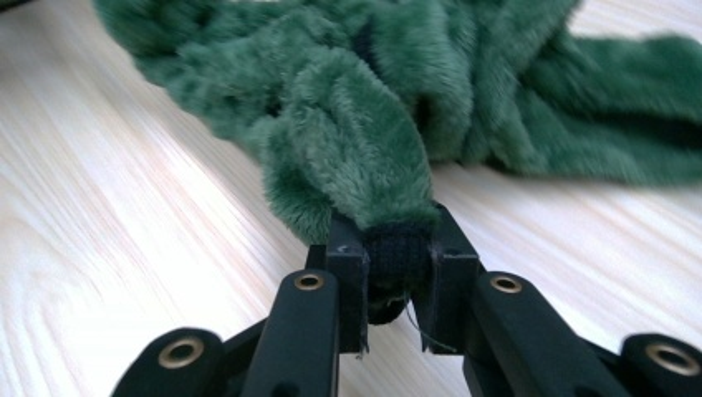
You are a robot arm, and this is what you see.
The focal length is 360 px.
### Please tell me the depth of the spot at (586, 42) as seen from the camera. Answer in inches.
The spot at (586, 42) sits about 6.4 inches away.

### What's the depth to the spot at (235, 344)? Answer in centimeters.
It's roughly 6.1 centimeters from the lens.

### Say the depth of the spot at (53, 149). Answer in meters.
I'd estimate 0.184 meters.

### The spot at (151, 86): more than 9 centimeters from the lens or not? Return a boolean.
true

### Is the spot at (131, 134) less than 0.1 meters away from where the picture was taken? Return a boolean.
false

